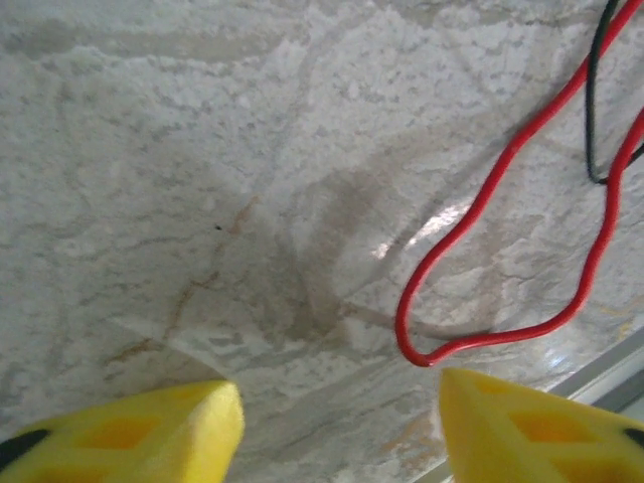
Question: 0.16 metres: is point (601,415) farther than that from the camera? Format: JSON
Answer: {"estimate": false}

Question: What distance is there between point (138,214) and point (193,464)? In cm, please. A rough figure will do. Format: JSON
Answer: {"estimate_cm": 5}

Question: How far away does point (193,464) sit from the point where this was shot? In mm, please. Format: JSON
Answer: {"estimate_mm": 67}

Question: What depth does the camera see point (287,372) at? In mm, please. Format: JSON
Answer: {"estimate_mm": 92}

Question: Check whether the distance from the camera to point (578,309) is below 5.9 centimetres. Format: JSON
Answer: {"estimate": false}

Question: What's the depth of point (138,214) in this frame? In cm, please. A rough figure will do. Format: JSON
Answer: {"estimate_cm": 8}

